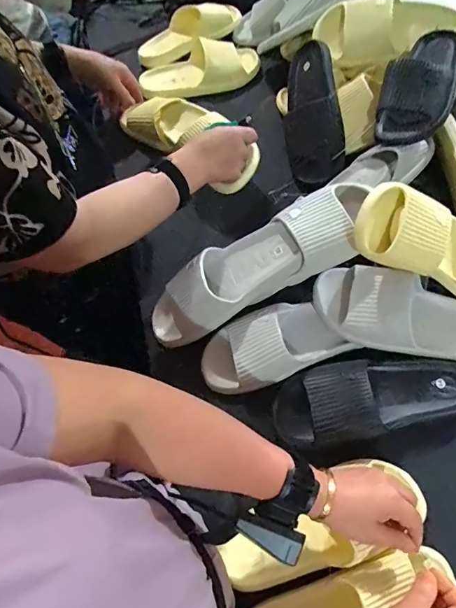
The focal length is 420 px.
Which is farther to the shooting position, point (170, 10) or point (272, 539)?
point (170, 10)

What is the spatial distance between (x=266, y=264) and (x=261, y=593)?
40.5cm

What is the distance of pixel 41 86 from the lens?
1.785ft

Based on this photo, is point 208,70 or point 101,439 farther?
point 208,70

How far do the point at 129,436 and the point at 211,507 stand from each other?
0.14 metres

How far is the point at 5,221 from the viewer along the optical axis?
0.42 metres

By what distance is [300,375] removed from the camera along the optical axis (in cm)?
57.4

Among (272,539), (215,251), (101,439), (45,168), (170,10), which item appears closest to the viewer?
(101,439)

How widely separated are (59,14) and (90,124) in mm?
539

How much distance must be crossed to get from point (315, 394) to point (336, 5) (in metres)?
0.69

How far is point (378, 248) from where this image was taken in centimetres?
52.3

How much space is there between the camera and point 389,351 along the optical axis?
1.844 feet

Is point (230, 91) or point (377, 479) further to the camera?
point (230, 91)

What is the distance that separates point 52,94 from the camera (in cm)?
57.6

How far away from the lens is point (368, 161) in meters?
0.69

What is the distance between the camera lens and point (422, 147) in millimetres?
666

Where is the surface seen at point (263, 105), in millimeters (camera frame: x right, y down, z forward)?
(60, -324, 695)

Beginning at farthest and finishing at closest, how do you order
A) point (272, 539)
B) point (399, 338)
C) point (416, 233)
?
point (399, 338) → point (416, 233) → point (272, 539)

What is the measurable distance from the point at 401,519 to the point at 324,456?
135 mm

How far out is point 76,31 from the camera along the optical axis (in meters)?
1.32

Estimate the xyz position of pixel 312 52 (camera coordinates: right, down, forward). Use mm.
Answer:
(154, -448, 751)

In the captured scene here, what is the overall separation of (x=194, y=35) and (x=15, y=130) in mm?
674

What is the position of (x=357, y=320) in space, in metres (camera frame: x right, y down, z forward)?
(0.176, 0.023, 0.553)
